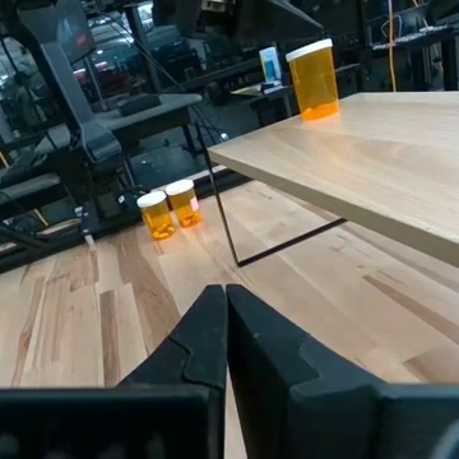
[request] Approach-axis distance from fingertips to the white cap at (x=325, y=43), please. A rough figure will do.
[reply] The white cap at (x=325, y=43): 33 cm.
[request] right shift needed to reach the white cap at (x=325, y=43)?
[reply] yes
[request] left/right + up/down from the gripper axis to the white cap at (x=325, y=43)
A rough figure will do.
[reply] Shift 12 cm right and 8 cm up.
